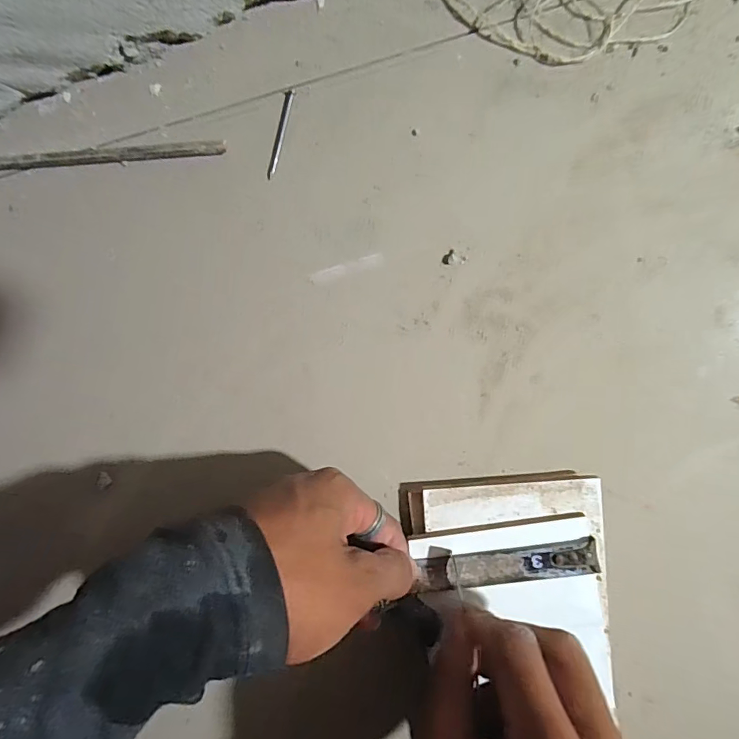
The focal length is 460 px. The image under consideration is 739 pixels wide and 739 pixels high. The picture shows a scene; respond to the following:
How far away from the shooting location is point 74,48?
0.776ft

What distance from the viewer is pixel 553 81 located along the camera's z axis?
0.820 ft

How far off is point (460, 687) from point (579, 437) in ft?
0.478

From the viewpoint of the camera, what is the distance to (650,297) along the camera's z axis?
25.8cm

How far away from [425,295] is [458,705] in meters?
0.204

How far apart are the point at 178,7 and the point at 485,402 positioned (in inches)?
10.38

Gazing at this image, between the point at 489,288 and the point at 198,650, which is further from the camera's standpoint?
the point at 489,288

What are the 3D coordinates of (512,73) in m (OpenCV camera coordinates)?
(0.078, -0.162, 0.251)

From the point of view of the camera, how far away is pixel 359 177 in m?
0.262

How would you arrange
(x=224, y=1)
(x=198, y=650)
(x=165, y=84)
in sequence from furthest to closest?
1. (x=165, y=84)
2. (x=224, y=1)
3. (x=198, y=650)

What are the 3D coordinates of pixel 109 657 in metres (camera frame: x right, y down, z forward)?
(-0.081, 0.090, 0.143)

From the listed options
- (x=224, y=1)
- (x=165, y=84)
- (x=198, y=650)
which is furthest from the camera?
(x=165, y=84)

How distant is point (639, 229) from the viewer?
0.254 metres

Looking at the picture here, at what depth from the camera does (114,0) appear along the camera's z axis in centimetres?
21.7

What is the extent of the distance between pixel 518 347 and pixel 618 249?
76mm

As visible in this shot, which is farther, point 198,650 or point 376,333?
point 376,333

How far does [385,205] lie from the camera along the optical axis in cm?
26.2

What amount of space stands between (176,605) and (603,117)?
0.304 meters

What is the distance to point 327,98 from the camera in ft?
0.852

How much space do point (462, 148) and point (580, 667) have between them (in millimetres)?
264

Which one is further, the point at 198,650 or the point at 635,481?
the point at 635,481

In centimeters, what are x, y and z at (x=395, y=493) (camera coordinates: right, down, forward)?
(1.6, 7.6, 28.0)

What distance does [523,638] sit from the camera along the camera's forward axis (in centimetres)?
19.9
